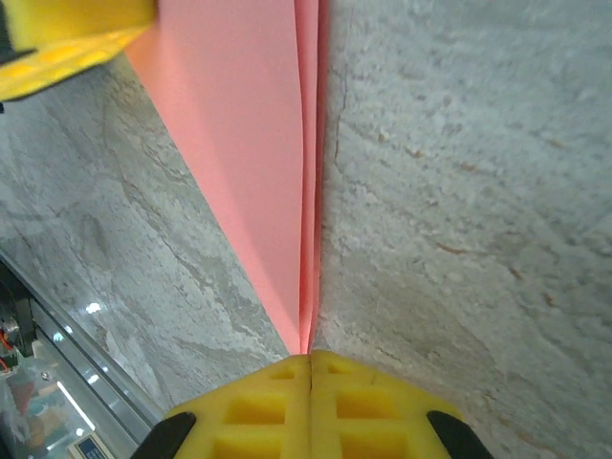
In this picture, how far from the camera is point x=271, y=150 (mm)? 92 millimetres
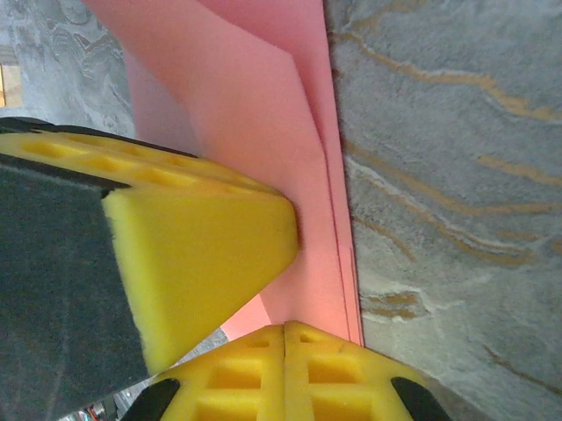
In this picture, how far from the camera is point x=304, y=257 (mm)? 82 millimetres
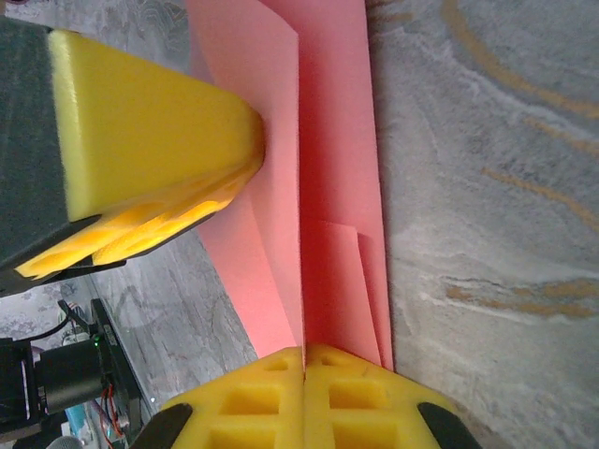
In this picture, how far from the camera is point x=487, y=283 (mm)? 61 millimetres
